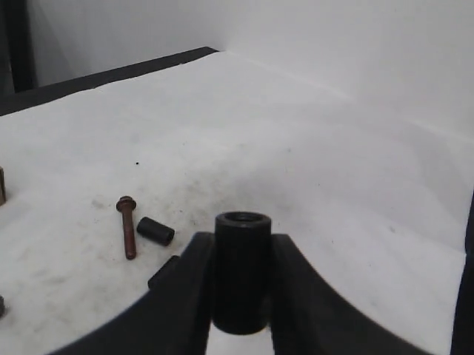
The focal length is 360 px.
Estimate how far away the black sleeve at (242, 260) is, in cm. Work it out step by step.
Real size: about 3.6 cm
Edge pixels: (240, 334), (244, 212)
Size in the image = sqrt((244 - 240)^2 + (334 - 212)^2) = 122 px
Depth = focal length * real size / size in the image = 360 * 3.6 / 122 = 10.6 cm
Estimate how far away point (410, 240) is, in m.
0.419
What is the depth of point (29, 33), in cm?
130.0
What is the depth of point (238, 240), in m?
0.104
